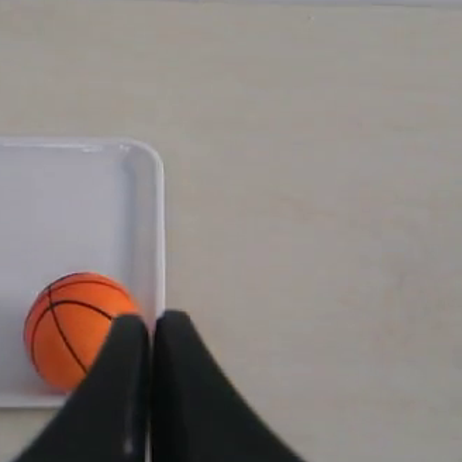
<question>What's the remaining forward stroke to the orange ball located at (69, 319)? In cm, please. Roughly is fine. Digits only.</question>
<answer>19</answer>
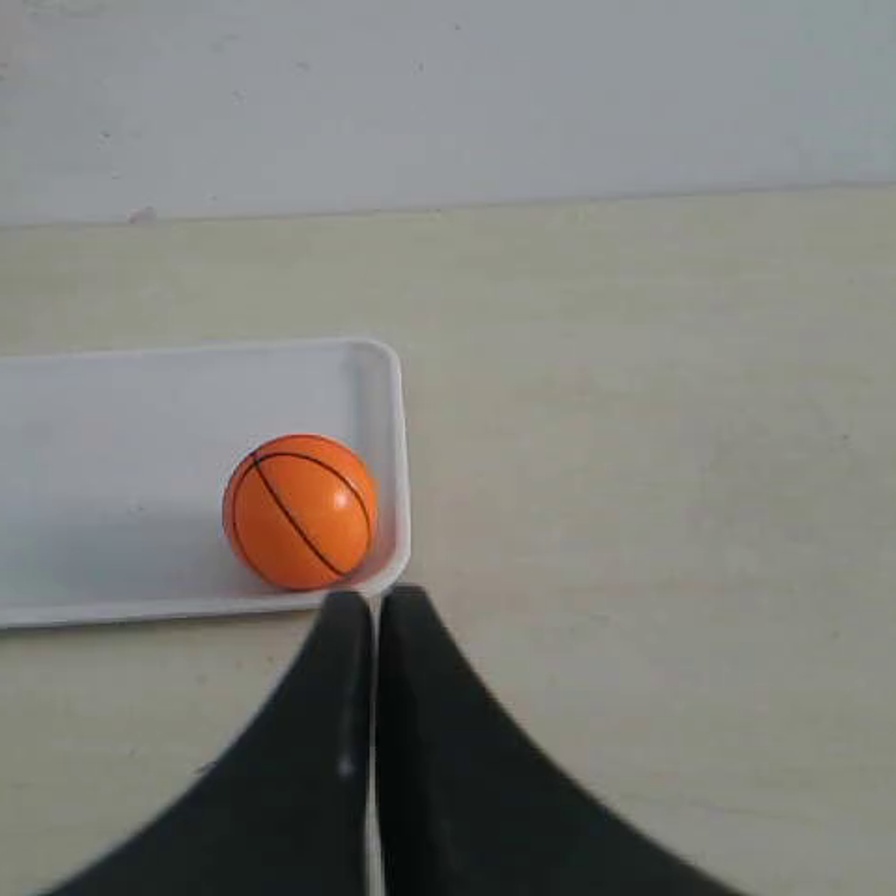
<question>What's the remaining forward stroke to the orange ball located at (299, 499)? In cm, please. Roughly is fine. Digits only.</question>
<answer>20</answer>
